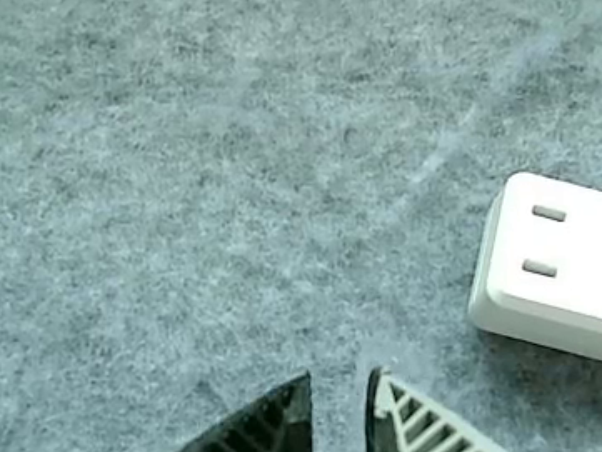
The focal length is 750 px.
Tell which is farther away: the spot at pixel (282, 341) or the spot at pixel (25, 99).
spot at pixel (25, 99)
Depth estimate for the spot at pixel (264, 190), please. In mm, please. Leave out the unit.
171
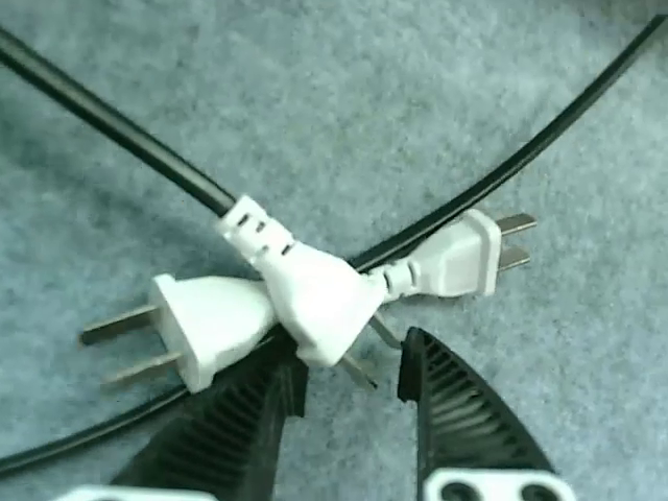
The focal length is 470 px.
Tell which is farther away: the spot at pixel (451, 464) or the spot at pixel (270, 249).
spot at pixel (270, 249)
Depth estimate for the spot at pixel (228, 436), please. In mm, please. Leave out the unit.
90
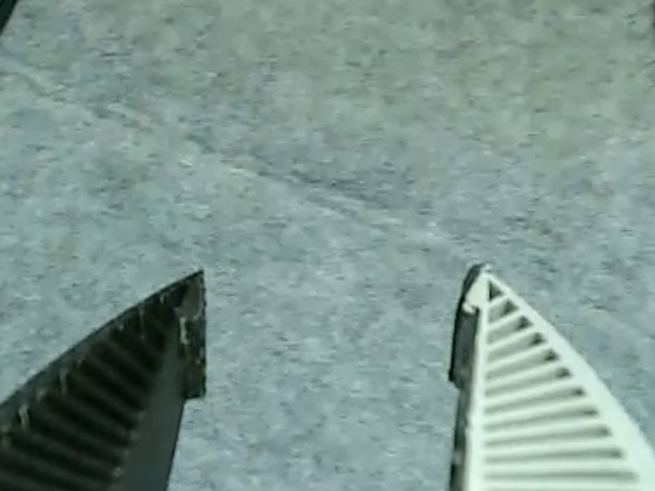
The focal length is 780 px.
Tell which is farther away: the spot at pixel (49, 434) or the spot at pixel (469, 260).
spot at pixel (469, 260)
Depth estimate for the spot at pixel (375, 369), please. In mm, please. Leave out the unit.
268
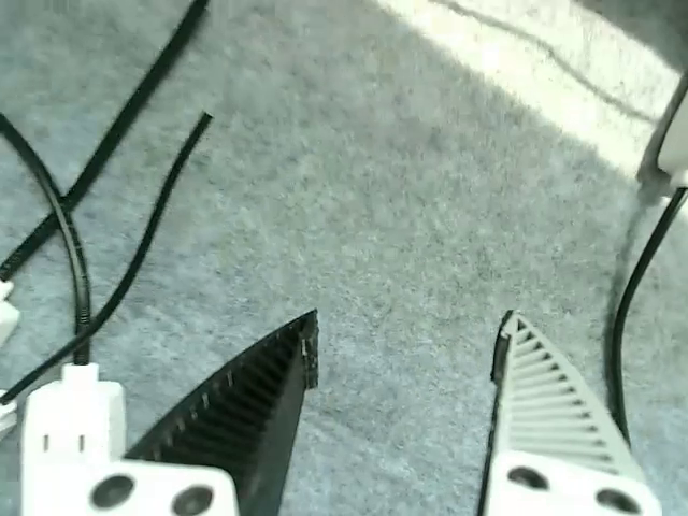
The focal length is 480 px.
Tell which is farther away: the spot at pixel (143, 493) or the spot at pixel (256, 391).
spot at pixel (256, 391)
Depth estimate for the spot at pixel (567, 305), please. In mm, please. Leave out the unit.
189
